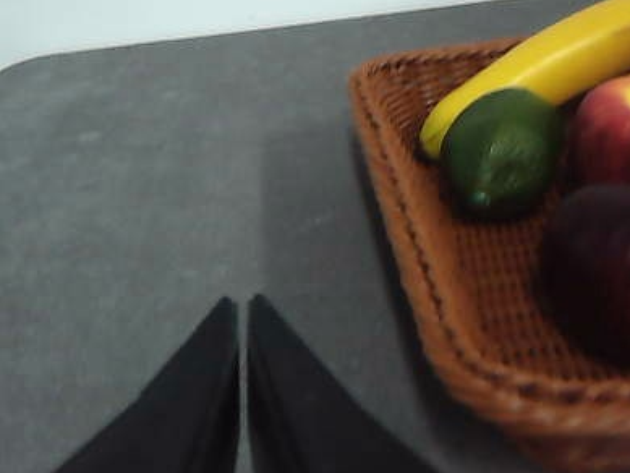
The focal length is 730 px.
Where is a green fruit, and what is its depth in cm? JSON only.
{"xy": [502, 144], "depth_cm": 35.3}
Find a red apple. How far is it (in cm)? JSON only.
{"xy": [629, 274], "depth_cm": 26.2}
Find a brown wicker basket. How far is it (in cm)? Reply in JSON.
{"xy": [582, 415], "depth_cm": 20.6}
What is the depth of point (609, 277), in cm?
26.7
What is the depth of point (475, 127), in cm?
36.7
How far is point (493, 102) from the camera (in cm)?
37.5
